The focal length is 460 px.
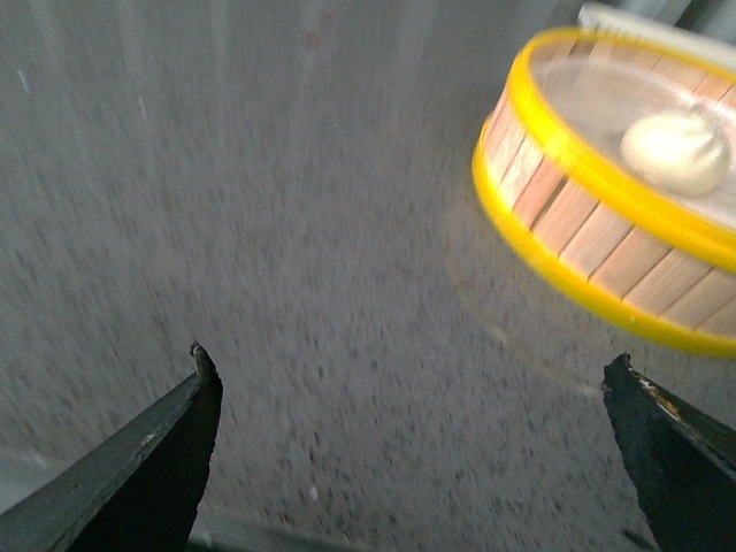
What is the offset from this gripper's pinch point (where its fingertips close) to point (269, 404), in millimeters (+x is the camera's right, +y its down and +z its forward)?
(-43, 21, 59)

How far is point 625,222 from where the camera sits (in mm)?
195

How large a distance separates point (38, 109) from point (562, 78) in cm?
31.4

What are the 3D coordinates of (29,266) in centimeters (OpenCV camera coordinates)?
(-12.9, -0.6, 17.3)

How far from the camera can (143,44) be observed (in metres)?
0.29

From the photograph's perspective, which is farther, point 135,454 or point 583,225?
point 583,225

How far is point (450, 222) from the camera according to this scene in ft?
0.82

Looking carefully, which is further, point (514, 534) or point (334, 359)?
point (334, 359)

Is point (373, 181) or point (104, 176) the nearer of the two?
point (104, 176)

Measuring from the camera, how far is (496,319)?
213 millimetres

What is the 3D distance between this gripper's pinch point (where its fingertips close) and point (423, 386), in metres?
0.08

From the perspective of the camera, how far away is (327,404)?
0.17 metres

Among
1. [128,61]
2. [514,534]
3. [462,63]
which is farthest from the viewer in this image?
[462,63]

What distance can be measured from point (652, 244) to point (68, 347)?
0.23m

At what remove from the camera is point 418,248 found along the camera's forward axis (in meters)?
0.23

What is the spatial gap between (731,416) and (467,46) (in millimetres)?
354

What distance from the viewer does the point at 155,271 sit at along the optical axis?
185 millimetres

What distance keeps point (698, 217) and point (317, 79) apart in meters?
0.24

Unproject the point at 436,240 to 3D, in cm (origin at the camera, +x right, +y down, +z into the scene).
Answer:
(3.6, -2.2, 23.7)

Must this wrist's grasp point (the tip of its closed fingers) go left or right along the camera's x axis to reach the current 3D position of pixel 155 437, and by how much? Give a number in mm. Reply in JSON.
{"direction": "left", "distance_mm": 43}

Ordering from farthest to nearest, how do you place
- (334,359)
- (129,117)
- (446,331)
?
(129,117) > (446,331) > (334,359)

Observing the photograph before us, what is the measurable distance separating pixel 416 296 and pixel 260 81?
0.18m

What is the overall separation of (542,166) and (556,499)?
5.70 inches

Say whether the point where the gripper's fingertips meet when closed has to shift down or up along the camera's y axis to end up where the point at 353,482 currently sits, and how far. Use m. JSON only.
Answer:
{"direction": "down", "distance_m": 0.044}

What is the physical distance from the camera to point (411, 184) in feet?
0.86

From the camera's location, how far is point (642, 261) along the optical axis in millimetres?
200

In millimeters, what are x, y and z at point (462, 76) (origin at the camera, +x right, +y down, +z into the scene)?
(78, -168, 372)
